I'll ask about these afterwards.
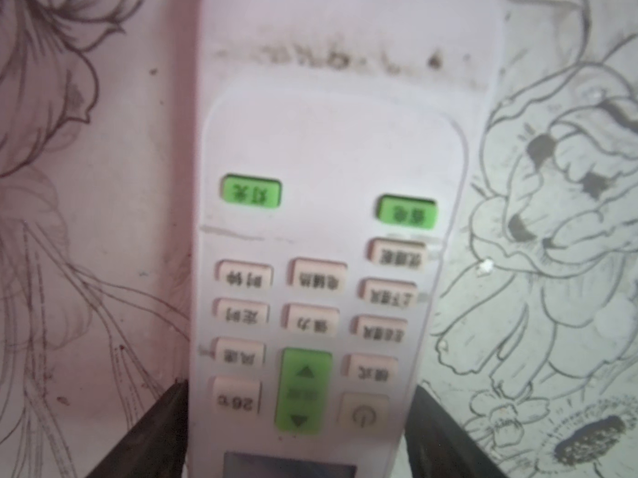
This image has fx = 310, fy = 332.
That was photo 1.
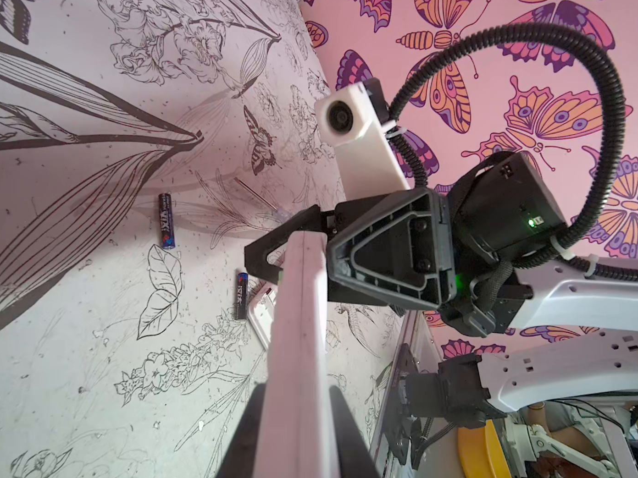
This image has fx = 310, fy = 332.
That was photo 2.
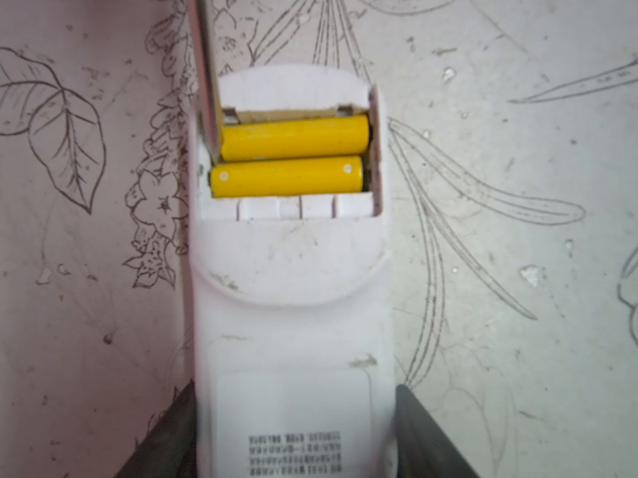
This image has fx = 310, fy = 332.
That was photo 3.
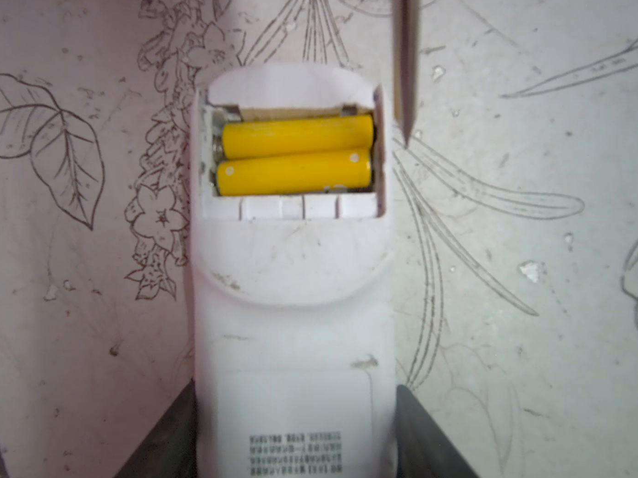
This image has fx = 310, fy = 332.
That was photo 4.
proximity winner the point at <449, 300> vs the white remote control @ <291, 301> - the white remote control @ <291, 301>
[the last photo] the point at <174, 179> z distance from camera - 101 mm
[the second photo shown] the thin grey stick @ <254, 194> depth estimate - 349 mm
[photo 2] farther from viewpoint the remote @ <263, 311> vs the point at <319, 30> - the point at <319, 30>
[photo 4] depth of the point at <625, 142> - 99 mm
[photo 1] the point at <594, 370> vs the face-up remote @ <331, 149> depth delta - 42 mm
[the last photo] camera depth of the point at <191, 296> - 102 mm
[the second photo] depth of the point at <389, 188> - 224 mm
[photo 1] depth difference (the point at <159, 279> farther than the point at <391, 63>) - 28 mm
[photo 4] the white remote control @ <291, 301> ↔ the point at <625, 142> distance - 109 mm
